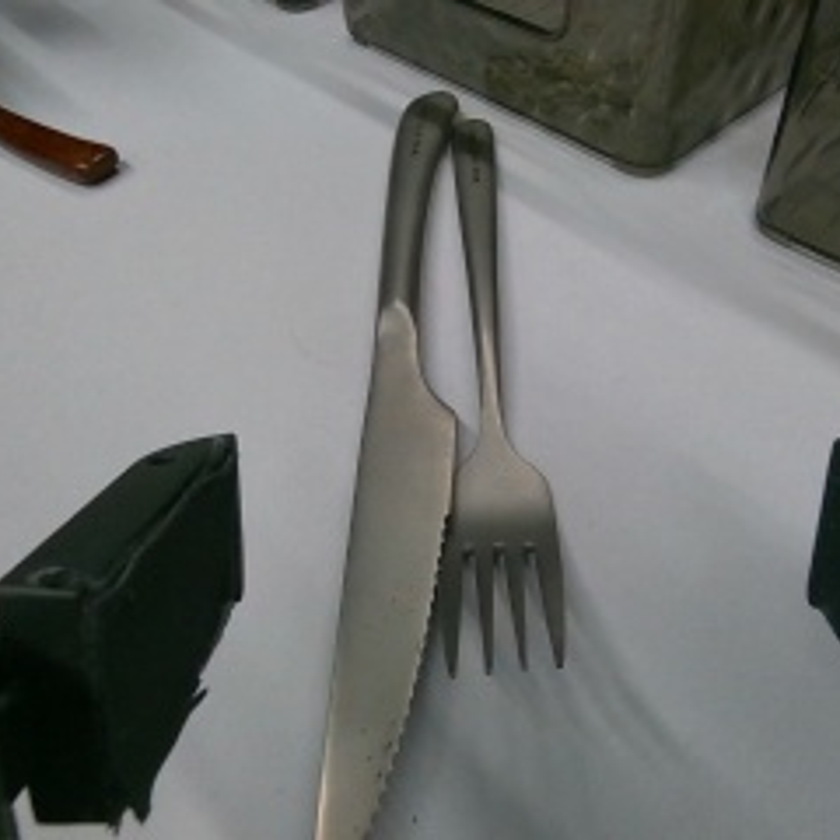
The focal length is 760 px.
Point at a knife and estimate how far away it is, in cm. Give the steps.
Location: (407, 446)
Opposite edges: (360, 463), (450, 473)
Size in the image = sqrt((450 - 360)^2 + (473 - 463)^2) = 91 px
Actual size ≈ 1.9 cm
Depth = focal length * actual size / size in the image = 760 * 1.9 / 91 = 15.9 cm
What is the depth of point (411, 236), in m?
0.21
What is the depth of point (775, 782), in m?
0.12
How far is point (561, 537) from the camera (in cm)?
15.0
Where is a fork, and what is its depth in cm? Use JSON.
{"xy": [498, 530], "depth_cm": 14.9}
